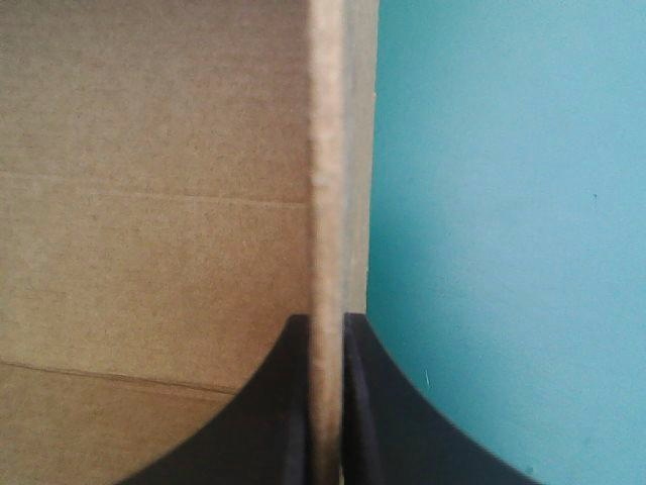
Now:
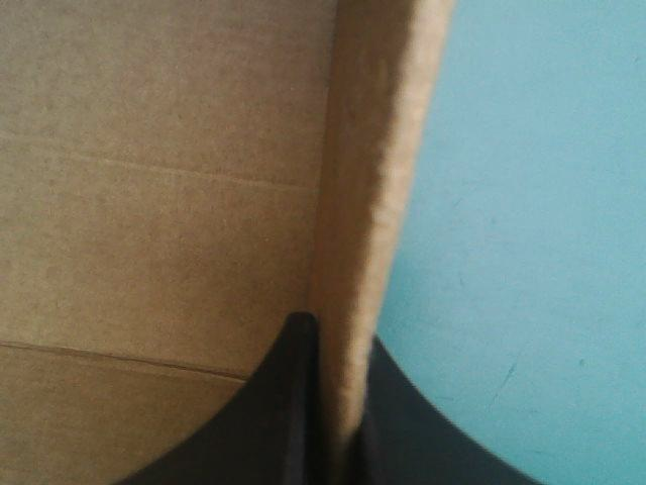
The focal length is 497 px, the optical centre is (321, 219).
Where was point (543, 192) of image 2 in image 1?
[496, 305]
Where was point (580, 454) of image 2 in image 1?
out of view
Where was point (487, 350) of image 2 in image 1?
hidden
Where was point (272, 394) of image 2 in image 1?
on the gripper
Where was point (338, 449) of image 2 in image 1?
on the gripper
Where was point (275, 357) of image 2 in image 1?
on the gripper
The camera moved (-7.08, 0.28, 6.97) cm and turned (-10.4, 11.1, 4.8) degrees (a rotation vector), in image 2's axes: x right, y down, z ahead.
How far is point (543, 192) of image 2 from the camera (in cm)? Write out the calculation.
Match in image 1: (496, 305)
Lens distortion: small
Without the rotation = (496, 305) rotated by (10.4, -11.1, -4.8) degrees = (394, 202)
Parallax in x = 394 - 543 = -149 px
Pixels from centre = 394 - 321 = 73 px
Depth = (focal length · move right - pixels from centre · move ahead) / parallax = (497 · (-7.08) - 73 · 6.97) / (-149) = (-3518.76 - 508.81) / (-149) = -4027.57 / (-149) = 27.0 cm
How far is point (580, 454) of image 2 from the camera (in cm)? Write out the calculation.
Match in image 1: out of view, so can't triangulate
Depth by eye ≈ 26.7 cm
